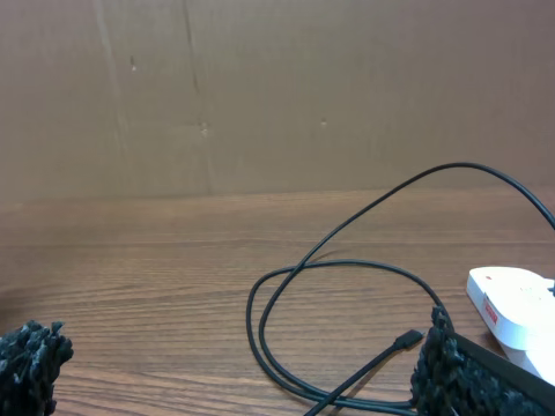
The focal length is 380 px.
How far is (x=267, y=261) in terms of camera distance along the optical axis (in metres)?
0.454

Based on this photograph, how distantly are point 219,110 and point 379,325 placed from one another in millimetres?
404

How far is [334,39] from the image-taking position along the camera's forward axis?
0.543 m

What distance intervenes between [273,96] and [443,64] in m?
0.244

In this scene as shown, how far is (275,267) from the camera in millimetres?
443

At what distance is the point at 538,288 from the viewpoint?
304 millimetres

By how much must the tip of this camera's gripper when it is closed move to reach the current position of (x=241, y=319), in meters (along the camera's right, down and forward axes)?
(-0.027, 0.075, 0.273)

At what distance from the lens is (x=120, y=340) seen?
348 mm

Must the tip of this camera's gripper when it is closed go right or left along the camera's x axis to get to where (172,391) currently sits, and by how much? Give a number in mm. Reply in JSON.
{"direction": "left", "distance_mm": 75}

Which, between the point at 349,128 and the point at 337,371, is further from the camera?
the point at 349,128

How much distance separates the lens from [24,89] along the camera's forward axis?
1.967ft

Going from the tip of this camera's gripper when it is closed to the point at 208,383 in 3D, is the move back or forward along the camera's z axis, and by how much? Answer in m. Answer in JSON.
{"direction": "forward", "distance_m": 0.207}

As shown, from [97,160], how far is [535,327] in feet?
2.111

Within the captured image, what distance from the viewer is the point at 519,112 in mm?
570

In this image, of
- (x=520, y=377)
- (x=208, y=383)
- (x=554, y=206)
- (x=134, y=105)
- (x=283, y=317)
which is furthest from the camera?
(x=134, y=105)

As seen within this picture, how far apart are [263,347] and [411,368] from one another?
0.121 m

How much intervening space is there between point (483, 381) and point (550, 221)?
0.889 feet

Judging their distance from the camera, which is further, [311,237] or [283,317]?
[311,237]

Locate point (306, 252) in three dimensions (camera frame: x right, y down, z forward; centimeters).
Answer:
(3.5, 5.5, 46.9)

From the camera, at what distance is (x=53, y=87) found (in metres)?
0.595

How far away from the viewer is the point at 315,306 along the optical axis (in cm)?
38.0

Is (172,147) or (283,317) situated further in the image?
(172,147)

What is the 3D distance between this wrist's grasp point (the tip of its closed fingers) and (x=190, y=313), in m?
0.305

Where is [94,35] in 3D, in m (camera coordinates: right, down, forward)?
(-0.286, -0.270, 0.557)

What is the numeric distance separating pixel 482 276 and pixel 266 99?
38.0 cm

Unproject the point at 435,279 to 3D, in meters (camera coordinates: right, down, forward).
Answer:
(0.164, 0.074, 0.409)

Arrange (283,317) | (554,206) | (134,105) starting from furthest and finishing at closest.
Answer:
(134,105) → (554,206) → (283,317)
